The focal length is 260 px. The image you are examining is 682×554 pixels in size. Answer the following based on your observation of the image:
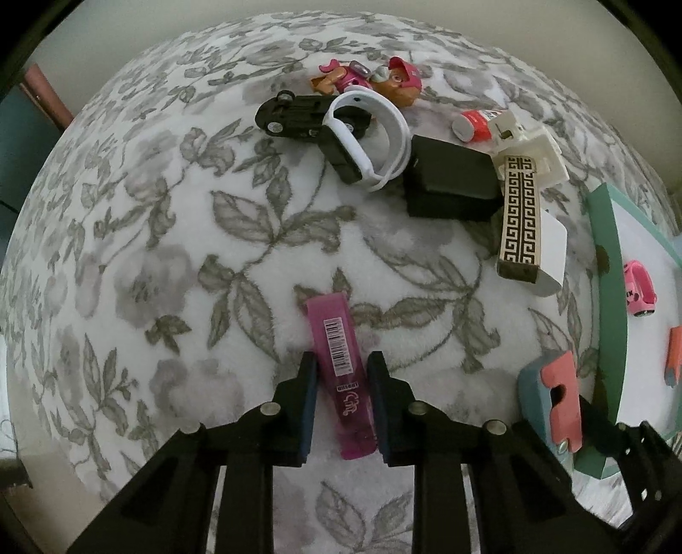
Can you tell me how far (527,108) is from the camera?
0.537ft

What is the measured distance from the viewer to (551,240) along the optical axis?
0.11m

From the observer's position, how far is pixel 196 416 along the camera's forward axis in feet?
0.39

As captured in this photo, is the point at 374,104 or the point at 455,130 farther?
the point at 455,130

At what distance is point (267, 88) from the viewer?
0.16m

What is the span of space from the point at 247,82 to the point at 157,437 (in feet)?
0.99

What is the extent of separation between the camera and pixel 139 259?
0.14 meters

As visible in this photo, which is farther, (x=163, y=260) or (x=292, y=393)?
(x=163, y=260)

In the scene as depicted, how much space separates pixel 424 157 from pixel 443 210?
3.1 centimetres

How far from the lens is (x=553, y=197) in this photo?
0.474 feet

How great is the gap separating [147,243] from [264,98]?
147 millimetres

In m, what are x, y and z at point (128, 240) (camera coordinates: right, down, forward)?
(-0.157, -0.039, 0.145)

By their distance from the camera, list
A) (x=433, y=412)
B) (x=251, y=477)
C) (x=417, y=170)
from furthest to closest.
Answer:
(x=417, y=170)
(x=433, y=412)
(x=251, y=477)

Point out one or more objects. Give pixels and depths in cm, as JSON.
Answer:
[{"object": "magenta tube", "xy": [341, 367], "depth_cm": 11.5}, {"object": "floral cloth", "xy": [171, 256], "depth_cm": 14.0}]

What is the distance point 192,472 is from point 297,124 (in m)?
0.17

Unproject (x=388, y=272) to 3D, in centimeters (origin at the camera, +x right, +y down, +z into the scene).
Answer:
(2.6, -1.1, 13.5)

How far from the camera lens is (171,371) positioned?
125mm

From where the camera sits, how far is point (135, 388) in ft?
0.40
